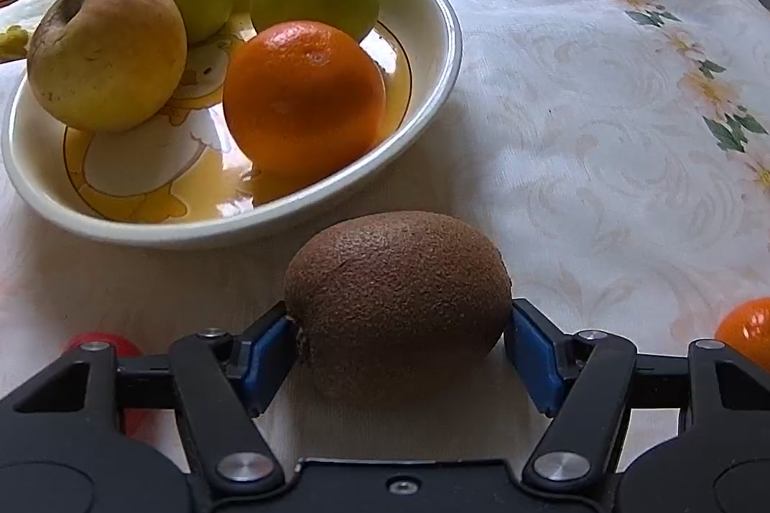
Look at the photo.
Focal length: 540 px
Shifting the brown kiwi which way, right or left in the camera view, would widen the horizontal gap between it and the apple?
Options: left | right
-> right
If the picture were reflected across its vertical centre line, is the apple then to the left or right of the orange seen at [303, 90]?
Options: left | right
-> right
